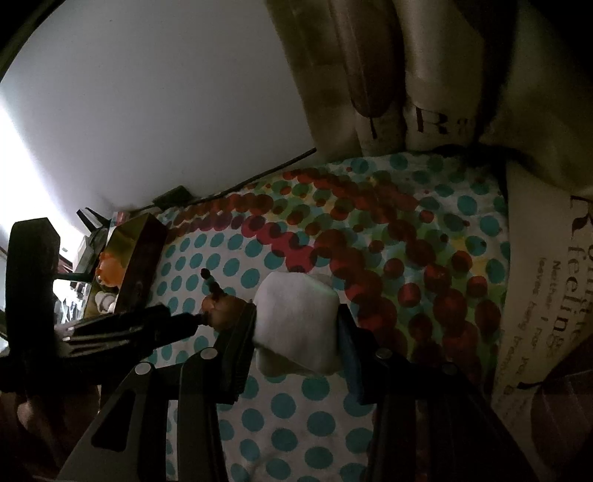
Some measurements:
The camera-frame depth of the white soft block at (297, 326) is 4.1 in.
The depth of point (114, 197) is 15.9 in.
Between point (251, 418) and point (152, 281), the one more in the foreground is point (251, 418).
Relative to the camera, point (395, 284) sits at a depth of 7.4 in.
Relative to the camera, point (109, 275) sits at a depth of 11.0 in.
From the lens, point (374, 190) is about 9.9 in away.
